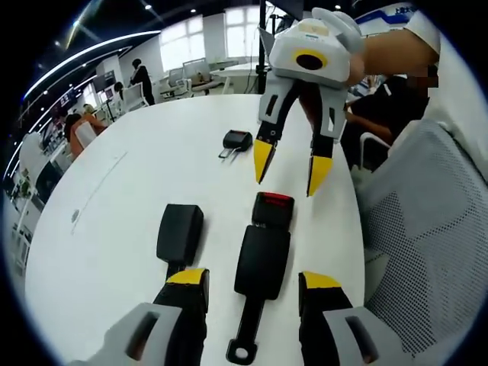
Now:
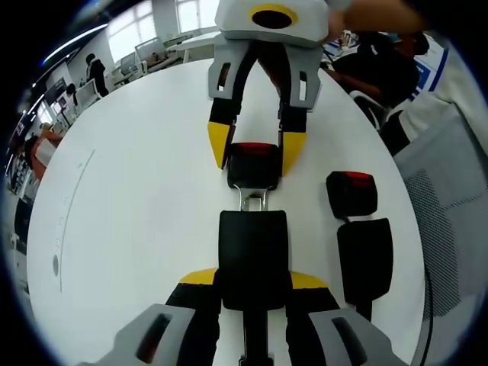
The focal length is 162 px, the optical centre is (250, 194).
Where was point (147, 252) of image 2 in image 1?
[136, 214]
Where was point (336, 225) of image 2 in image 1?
hidden
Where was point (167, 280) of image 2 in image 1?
[138, 230]
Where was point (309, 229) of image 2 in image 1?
[229, 224]
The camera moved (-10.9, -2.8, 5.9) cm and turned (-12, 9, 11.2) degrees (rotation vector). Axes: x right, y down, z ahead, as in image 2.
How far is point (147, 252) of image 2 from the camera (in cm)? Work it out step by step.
In image 1: (136, 214)
Lens distortion: too large to triangulate
Depth ≈ 12.7 cm
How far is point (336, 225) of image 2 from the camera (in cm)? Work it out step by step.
In image 1: hidden, so can't triangulate
Depth ≈ 14.1 cm
